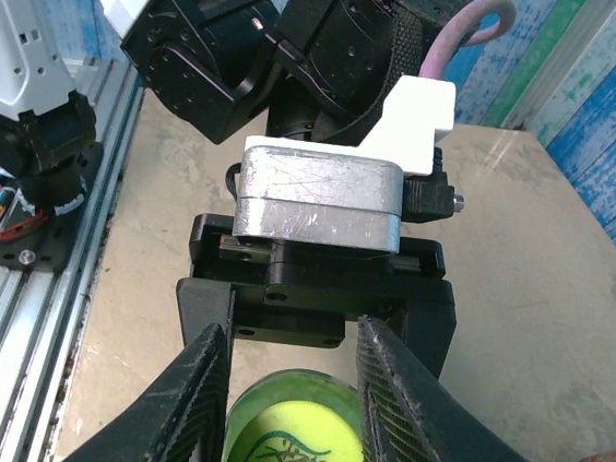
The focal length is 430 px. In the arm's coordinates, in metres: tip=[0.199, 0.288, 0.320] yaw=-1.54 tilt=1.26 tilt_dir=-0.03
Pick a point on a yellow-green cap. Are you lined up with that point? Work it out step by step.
Yellow-green cap: at (292, 440)
Where the gripper would land, going straight down: below the picture
Gap right in the picture ~ 0.001 m
Gap up in the picture ~ -0.018 m, ignoring height (the point only appears above the landing spot because of the viewpoint)
Picture right, in the arm's axes = (cos(yaw), sin(yaw)) = (cos(-1.54), sin(-1.54)) = (0.031, -1.000)
Picture up, in the arm's axes = (-sin(yaw), cos(yaw)) = (1.000, 0.031)
Move = gap right * picture right + gap up * picture up = 0.001 * (0.031, -1.000) + (-0.018) * (1.000, 0.031) = (-0.018, -0.002) m
Goal = tip + move = (0.199, 0.288) + (-0.018, -0.002) = (0.181, 0.286) m
Length of the move = sqrt((-0.018)**2 + (-0.002)**2) = 0.018 m
Lined up (within 0.02 m)? 0.018 < 0.02, so yes
